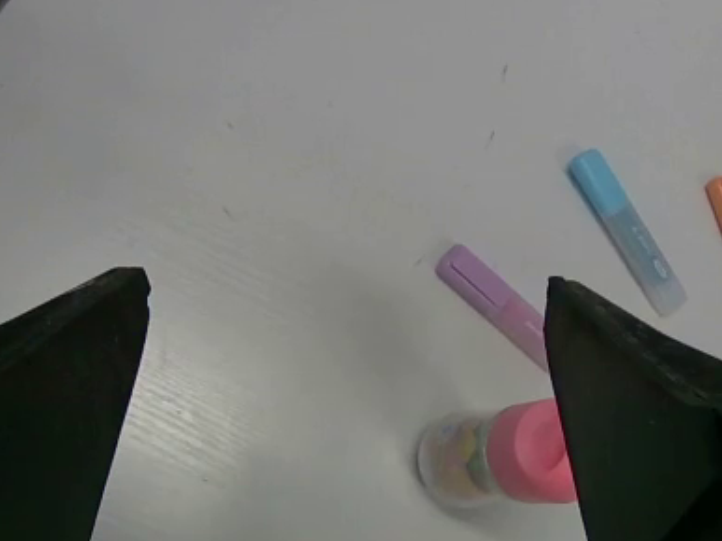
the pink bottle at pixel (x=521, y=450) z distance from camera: 30.0 cm
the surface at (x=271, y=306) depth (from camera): 41.5 cm
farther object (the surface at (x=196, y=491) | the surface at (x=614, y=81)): the surface at (x=614, y=81)
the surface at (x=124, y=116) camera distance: 42.3 cm
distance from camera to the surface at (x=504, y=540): 41.4 cm
